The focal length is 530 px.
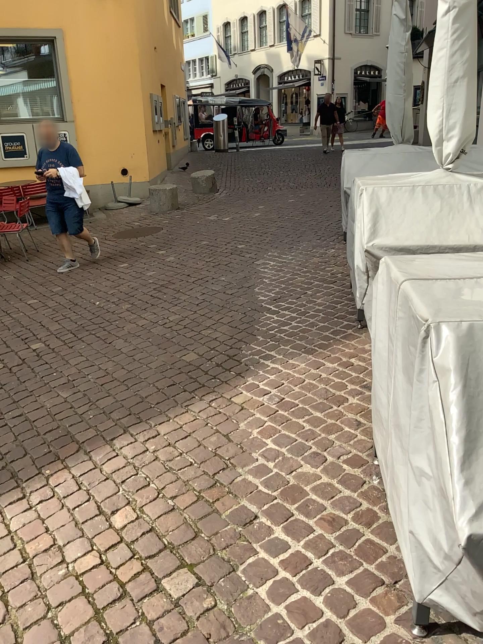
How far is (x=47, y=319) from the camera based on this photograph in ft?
15.5

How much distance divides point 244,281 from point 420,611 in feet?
11.9

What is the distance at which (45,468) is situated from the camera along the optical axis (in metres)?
2.54

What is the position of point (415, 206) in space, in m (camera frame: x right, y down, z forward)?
(1.10, -0.68, 3.37)

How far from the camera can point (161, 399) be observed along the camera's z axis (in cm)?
305

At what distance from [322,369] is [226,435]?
790 millimetres

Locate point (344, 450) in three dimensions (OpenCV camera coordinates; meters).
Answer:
(0.46, 0.60, 2.37)

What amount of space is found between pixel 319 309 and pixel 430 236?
3.61 ft

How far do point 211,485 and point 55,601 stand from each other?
2.37 feet

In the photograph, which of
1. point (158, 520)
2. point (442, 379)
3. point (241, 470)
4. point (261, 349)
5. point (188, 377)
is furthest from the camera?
point (261, 349)

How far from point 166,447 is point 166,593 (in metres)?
0.87

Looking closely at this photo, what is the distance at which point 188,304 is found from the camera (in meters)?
4.57

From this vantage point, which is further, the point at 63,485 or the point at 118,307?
the point at 118,307

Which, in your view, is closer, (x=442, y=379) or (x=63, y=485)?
(x=442, y=379)

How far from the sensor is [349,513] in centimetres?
200

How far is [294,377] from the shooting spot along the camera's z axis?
3.09 meters

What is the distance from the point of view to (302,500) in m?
2.10

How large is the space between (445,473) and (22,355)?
3525 mm

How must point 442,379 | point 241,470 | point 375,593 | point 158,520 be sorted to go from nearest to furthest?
1. point 442,379
2. point 375,593
3. point 158,520
4. point 241,470

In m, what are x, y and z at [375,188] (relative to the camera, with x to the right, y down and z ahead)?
(0.87, -0.82, 3.46)

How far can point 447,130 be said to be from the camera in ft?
11.4

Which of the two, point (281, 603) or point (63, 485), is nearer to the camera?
point (281, 603)

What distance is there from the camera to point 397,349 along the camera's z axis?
1668 mm
